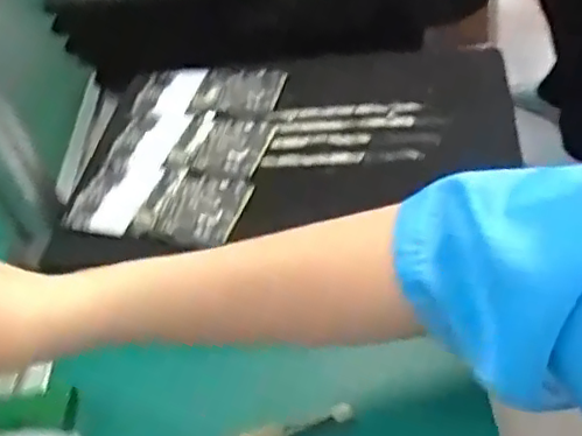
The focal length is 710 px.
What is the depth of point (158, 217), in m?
0.528
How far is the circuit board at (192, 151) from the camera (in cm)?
58.3
